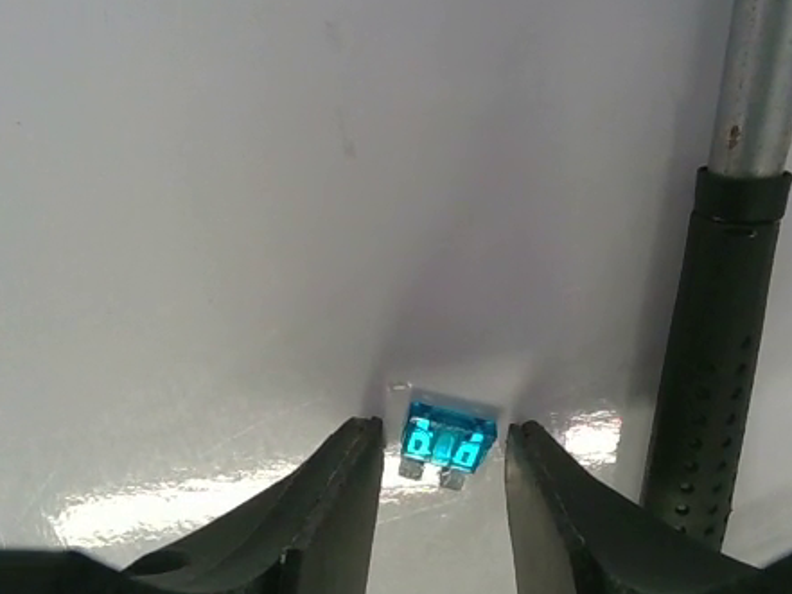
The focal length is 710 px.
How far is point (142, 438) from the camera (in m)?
0.15
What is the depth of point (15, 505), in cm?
16.0
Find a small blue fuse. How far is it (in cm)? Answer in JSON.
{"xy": [453, 438], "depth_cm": 14.9}
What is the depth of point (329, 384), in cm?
14.7
